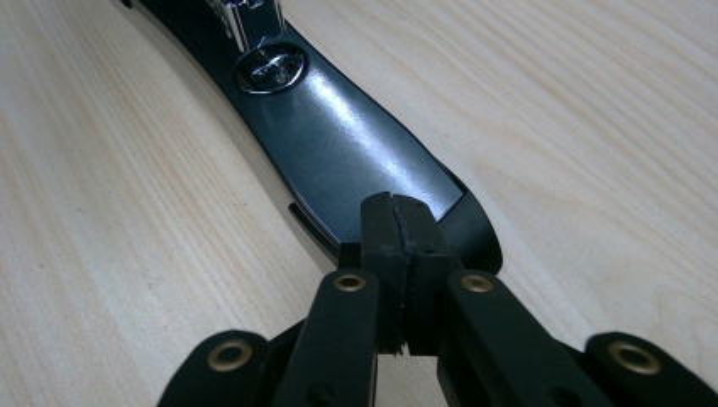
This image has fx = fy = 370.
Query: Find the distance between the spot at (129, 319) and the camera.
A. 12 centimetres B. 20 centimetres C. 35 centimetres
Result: A
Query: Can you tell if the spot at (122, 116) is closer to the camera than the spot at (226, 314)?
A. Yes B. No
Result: B
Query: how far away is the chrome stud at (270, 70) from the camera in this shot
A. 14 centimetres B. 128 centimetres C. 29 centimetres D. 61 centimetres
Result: A
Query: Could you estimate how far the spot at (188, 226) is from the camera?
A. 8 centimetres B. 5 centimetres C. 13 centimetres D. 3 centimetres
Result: C
